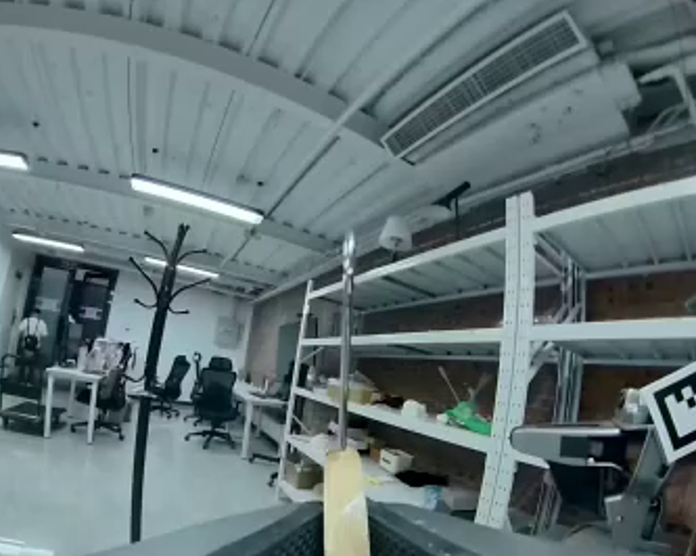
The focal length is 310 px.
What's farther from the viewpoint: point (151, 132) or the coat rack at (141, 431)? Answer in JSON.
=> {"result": "point (151, 132)"}
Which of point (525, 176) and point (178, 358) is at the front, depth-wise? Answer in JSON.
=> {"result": "point (525, 176)"}
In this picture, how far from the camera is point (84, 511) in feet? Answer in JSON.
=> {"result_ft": 4.5}
